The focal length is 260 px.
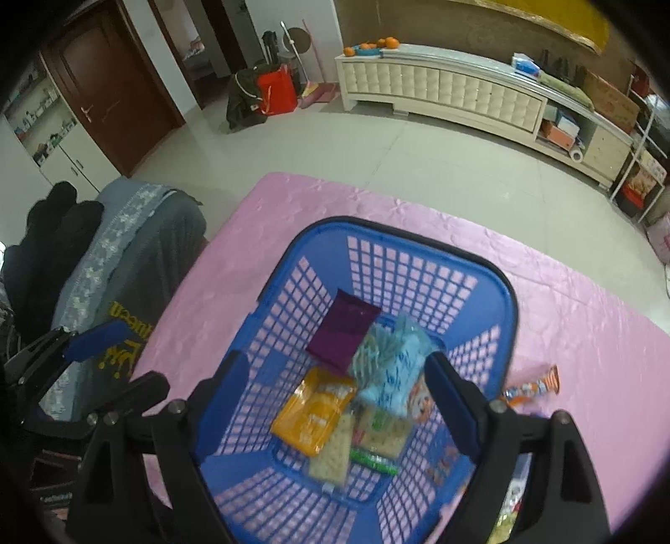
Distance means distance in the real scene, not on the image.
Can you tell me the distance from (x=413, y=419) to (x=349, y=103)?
158.9 cm

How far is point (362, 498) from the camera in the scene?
0.20m

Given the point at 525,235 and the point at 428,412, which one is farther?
the point at 525,235

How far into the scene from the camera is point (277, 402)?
241 millimetres

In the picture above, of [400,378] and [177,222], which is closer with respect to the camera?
[400,378]

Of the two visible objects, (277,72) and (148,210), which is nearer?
(148,210)

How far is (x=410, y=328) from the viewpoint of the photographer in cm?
21.0

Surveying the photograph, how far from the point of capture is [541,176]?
2.799 feet

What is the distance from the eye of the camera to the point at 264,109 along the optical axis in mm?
1342

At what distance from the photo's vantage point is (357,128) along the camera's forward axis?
117.4cm

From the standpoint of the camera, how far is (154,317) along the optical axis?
0.53m

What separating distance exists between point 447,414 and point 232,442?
0.20m

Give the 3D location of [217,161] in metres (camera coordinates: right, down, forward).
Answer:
(-0.710, -0.738, 1.290)

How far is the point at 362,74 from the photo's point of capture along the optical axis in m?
1.02

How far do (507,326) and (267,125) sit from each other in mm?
1701

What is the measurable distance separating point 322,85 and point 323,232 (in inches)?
71.29

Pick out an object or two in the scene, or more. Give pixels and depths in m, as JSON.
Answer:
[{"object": "orange snack packet", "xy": [534, 387], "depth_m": 0.198}, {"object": "purple snack packet", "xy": [341, 333], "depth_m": 0.241}, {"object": "pink tablecloth", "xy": [293, 205], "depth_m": 0.391}, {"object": "light blue packet", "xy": [394, 368], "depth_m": 0.195}, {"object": "blue plastic basket", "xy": [509, 310], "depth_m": 0.145}]

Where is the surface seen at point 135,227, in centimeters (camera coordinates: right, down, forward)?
(-50.1, -14.2, 48.2)
